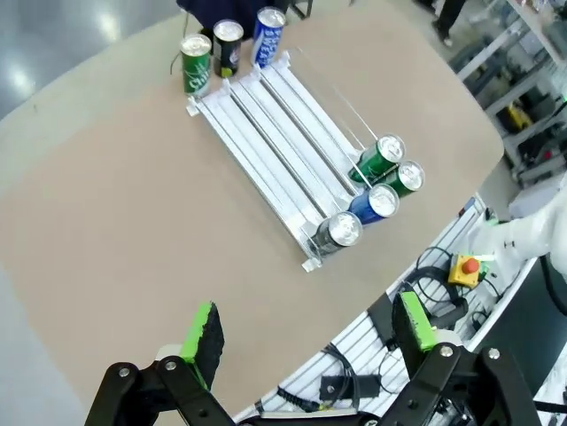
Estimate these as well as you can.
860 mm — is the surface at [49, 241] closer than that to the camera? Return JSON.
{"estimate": true}

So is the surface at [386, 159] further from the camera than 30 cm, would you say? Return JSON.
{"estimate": true}

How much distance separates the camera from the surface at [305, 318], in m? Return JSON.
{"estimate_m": 0.554}

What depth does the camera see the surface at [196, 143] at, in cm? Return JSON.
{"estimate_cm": 56.6}

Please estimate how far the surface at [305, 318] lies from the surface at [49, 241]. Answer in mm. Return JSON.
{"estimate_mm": 492}

